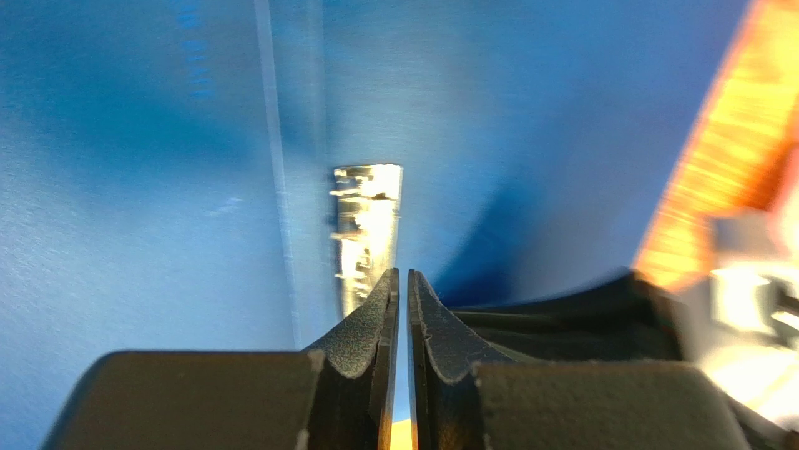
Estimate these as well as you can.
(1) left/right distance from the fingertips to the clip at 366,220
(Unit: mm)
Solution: 20 to the left
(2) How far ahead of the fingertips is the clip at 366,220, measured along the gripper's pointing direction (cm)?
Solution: 5.4
